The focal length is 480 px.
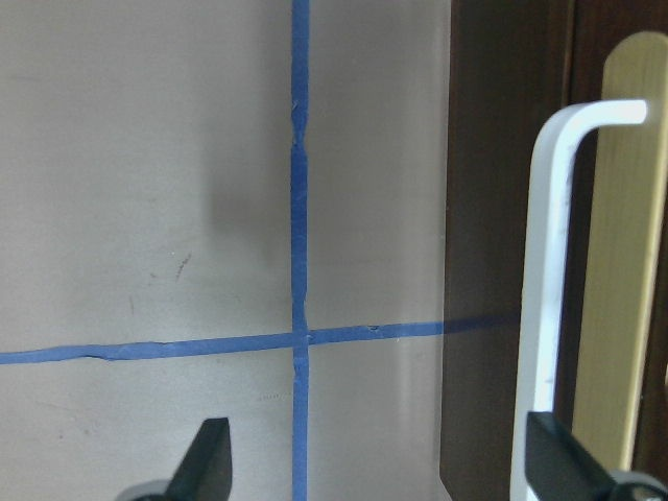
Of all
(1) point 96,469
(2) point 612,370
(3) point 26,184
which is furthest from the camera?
(1) point 96,469

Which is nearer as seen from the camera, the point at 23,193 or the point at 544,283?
the point at 544,283

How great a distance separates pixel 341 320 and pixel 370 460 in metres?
0.111

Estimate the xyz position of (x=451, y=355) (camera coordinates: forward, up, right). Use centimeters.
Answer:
(32.8, -7.0, 7.8)

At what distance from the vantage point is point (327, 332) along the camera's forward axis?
322mm

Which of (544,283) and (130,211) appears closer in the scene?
(544,283)

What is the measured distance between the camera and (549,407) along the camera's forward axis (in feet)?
0.660

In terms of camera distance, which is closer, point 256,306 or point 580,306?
point 580,306

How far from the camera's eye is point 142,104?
0.269 meters

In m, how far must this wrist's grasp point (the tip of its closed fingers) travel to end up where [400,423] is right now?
0.203

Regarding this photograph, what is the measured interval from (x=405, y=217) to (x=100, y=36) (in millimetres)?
203

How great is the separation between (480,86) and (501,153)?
0.043m

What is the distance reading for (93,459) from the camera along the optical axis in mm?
308

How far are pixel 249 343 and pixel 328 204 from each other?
0.103 meters

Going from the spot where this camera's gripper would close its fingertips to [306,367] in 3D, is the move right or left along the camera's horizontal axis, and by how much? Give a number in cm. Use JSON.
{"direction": "left", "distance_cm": 3.3}

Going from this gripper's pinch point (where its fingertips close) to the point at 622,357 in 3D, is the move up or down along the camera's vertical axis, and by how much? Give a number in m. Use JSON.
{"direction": "up", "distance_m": 0.021}

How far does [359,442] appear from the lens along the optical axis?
1.135 ft

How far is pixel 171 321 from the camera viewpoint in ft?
0.982

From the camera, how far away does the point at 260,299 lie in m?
0.308

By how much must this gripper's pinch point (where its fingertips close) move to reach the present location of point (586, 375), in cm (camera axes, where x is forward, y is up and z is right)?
(2.5, 1.0, 8.3)

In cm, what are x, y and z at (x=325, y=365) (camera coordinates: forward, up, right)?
(32.8, -7.7, -0.8)

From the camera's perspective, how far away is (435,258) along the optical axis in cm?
32.7

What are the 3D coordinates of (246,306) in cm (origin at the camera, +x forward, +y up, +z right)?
(30.7, -3.4, -5.7)

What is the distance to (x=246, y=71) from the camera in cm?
27.7

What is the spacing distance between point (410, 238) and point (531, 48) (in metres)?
0.141

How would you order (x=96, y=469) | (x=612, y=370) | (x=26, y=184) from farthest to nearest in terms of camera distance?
(x=96, y=469) > (x=26, y=184) > (x=612, y=370)

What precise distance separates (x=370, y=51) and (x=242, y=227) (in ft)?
0.426
